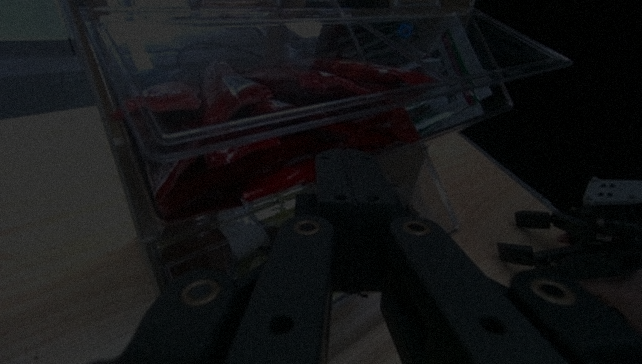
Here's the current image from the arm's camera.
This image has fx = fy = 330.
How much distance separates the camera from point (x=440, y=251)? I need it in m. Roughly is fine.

0.07

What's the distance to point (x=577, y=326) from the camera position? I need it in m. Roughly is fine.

0.05

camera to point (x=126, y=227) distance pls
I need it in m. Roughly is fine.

0.33

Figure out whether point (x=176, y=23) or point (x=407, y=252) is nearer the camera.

point (x=407, y=252)

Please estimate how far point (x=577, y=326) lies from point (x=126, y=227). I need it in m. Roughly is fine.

0.37

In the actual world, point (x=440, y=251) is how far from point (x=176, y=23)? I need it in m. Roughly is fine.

0.14

